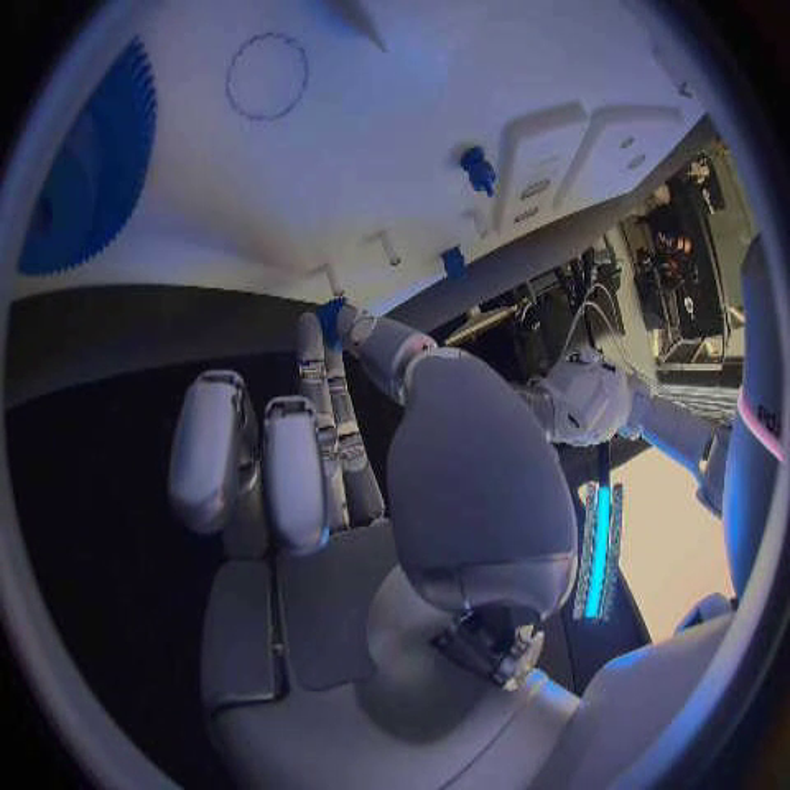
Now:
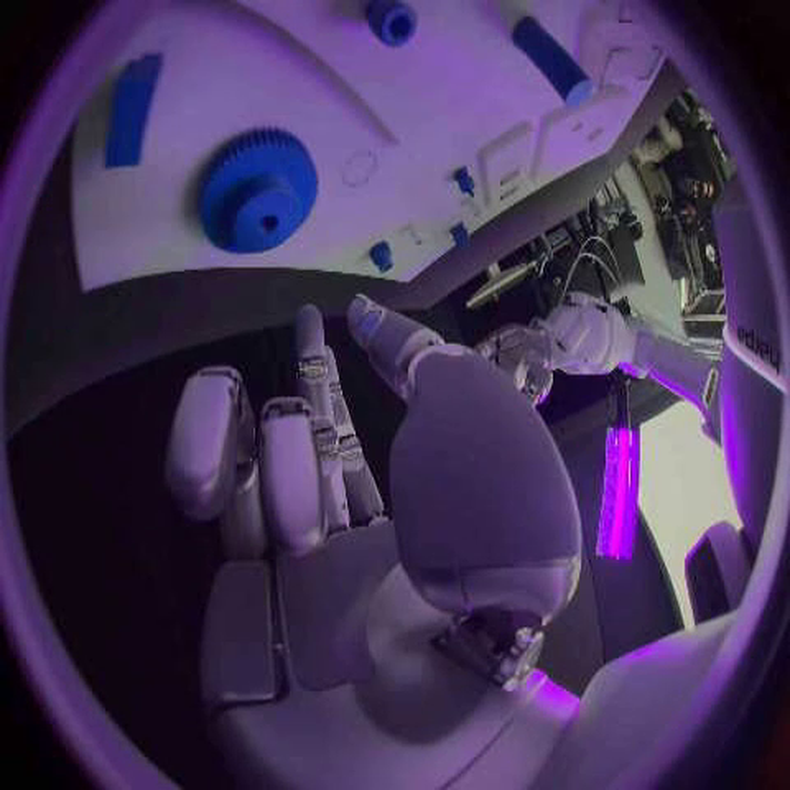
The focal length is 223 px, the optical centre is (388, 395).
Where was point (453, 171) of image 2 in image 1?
[463, 148]
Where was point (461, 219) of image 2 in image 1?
[460, 242]
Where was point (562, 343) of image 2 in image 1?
[576, 416]
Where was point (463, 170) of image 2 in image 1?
[478, 150]
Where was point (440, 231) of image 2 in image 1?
[430, 253]
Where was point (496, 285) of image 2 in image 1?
[474, 326]
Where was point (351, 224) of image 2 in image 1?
[277, 209]
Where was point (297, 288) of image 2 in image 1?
[209, 312]
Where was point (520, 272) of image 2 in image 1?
[500, 315]
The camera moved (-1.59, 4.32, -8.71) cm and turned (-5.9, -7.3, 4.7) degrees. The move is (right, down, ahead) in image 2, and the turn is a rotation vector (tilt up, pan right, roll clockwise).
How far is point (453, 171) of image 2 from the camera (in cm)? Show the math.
Match in image 1: (463, 148)
Lens distortion: too large to triangulate
Estimated depth: about 15.6 cm
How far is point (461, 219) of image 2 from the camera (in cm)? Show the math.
Match in image 1: (460, 242)
Lens distortion: too large to triangulate
Estimated depth: about 25.3 cm
